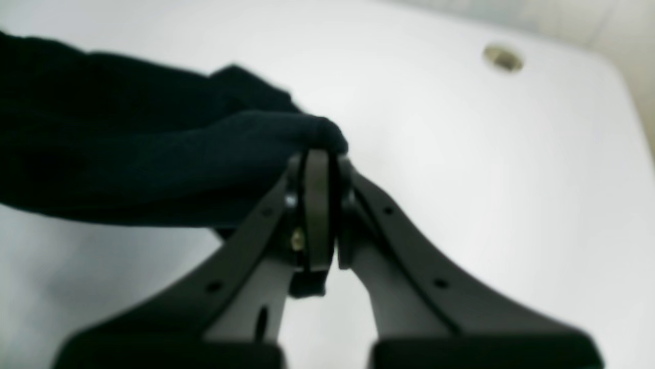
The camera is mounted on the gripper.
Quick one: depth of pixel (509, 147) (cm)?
approx. 36 cm
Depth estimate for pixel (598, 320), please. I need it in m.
approx. 0.27 m
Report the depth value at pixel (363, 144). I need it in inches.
approx. 13 in
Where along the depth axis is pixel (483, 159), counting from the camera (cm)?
approx. 35 cm
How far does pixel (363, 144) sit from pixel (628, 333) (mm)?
approx. 322 mm
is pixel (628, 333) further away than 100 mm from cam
yes
